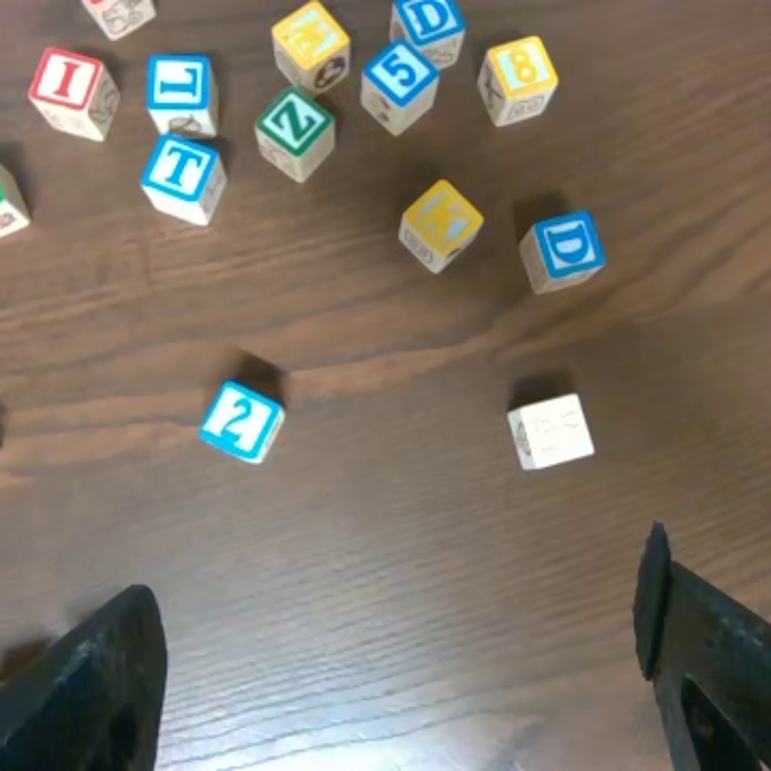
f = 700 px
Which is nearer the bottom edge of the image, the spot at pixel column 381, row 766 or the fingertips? The spot at pixel column 381, row 766 is nearer the bottom of the image than the fingertips.
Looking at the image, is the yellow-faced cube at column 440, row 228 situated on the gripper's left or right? Pretty sure it's right.
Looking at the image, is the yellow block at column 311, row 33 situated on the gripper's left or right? Pretty sure it's left.
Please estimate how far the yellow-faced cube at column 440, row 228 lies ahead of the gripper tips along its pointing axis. Around 27.5 cm to go.
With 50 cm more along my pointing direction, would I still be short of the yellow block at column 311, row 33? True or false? false
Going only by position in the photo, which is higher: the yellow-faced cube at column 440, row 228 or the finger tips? The yellow-faced cube at column 440, row 228 is higher in the photo.
